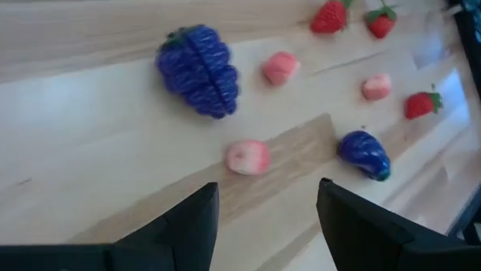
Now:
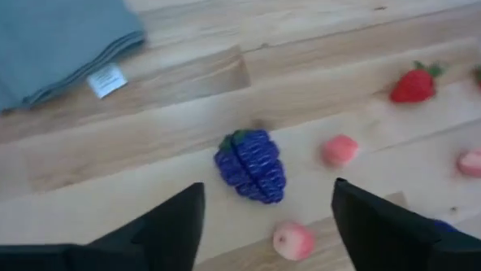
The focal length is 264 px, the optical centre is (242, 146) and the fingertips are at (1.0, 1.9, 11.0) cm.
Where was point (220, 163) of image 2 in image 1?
[167, 63]
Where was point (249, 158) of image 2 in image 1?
[206, 51]
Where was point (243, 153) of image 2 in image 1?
[199, 44]
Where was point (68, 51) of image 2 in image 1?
out of view
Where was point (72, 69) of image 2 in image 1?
out of view
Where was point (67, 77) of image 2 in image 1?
out of view
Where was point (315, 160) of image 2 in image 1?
[257, 80]
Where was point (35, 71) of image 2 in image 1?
out of view
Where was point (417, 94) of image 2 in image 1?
[333, 23]
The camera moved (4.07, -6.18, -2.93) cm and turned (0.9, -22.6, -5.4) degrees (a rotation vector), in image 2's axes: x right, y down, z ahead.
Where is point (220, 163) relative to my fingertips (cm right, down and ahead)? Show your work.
Match in image 1: (167, 63)
Lens distortion: small
Corrected for the turn = (167, 63) rotated by (-0.9, 22.6, 5.4) degrees = (281, 68)
Disparity in y = 68 − 163 = -95 px
Pixels from centre = 68 − 146 = -78 px
Depth = (focal length × move down − pixels from centre × move ahead) ÷ disparity = (264 × (-6.18) − (-78) × (-2.93)) ÷ (-95) = (-1631.52 − 228.54) ÷ (-95) = -1860.06 ÷ (-95) = 19.6 cm
Right of the camera = (x − centre x) × depth ÷ focal length = (220 − 242) × 19.6 ÷ 264 = -1.6 cm
Down from the camera = (y − centre y) × depth ÷ focal length = (163 − 146) × 19.6 ÷ 264 = 1.3 cm
Offset = (right, down, depth) − fingertips = (-1.6, 1.3, 19.6) − (1.0, 1.9, 11.0) = (-2.6, -0.6, 8.6) cm
Would the fingertips close on that exact spot? no
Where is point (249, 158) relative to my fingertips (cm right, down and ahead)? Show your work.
Match in image 1: (206, 51)
Lens distortion: small
Corrected for the turn = (206, 51) rotated by (-0.9, 22.6, 5.4) degrees = (321, 55)
Disparity in y = 55 − 158 = -103 px
Pixels from centre = 55 − 146 = -91 px
Depth = (focal length × move down − pixels from centre × move ahead) ÷ disparity = (264 × (-6.18) − (-91) × (-2.93)) ÷ (-103) = (-1631.52 − 266.63) ÷ (-103) = -1898.15 ÷ (-103) = 18.4 cm
Right of the camera = (x − centre x) × depth ÷ focal length = (249 − 242) × 18.4 ÷ 264 = 0.5 cm
Down from the camera = (y − centre y) × depth ÷ focal length = (158 − 146) × 18.4 ÷ 264 = 0.8 cm
Offset = (right, down, depth) − fingertips = (0.5, 0.8, 18.4) − (1.0, 1.9, 11.0) = (-0.5, -1.1, 7.4) cm
Would the fingertips close on that exact spot? no
